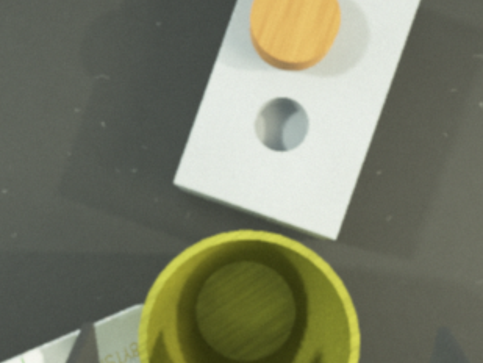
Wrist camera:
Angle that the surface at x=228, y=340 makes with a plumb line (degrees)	90
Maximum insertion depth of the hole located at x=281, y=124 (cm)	1.1
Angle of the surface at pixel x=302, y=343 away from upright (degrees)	9
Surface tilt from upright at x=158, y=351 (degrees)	10
